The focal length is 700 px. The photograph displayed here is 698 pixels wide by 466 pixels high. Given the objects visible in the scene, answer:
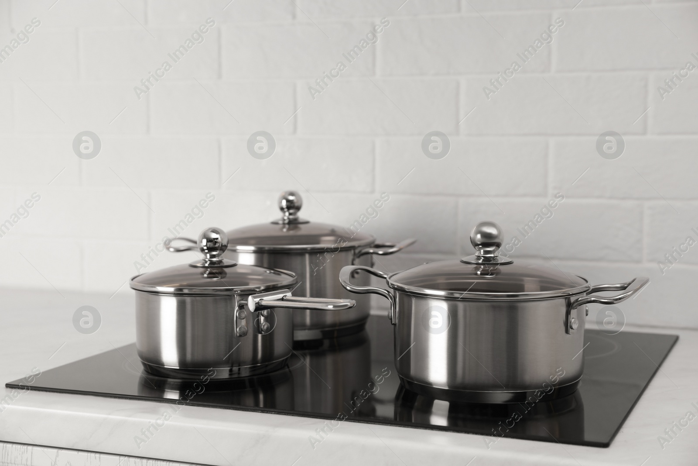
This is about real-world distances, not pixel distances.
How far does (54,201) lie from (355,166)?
70 cm

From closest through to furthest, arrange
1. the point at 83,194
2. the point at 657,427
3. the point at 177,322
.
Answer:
the point at 657,427, the point at 177,322, the point at 83,194

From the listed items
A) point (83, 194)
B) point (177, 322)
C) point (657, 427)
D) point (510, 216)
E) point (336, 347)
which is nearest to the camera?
point (657, 427)

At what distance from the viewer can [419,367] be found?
0.78 meters

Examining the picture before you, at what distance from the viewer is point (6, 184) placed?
1587mm

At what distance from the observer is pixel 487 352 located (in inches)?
29.4

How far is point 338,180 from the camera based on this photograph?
1351 millimetres

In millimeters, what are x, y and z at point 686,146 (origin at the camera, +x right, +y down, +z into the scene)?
(556, -143, 1151)

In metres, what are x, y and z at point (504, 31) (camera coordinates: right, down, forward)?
(0.27, -0.35, 1.22)

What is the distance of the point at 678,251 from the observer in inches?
46.4

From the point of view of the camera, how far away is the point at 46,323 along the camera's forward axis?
4.01 feet

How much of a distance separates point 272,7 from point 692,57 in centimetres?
76

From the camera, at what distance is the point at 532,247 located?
1248 millimetres

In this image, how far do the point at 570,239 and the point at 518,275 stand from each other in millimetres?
490

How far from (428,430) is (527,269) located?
226 mm

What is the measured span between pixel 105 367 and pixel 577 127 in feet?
2.78

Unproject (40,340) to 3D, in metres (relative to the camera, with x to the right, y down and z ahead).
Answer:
(-0.48, 0.17, 1.10)

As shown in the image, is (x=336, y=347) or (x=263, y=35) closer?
(x=336, y=347)

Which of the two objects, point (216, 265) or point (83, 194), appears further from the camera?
point (83, 194)

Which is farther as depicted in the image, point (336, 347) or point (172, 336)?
point (336, 347)

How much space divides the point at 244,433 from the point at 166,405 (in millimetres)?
121

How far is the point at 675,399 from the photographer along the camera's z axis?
2.62 feet

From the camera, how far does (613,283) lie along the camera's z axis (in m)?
1.22
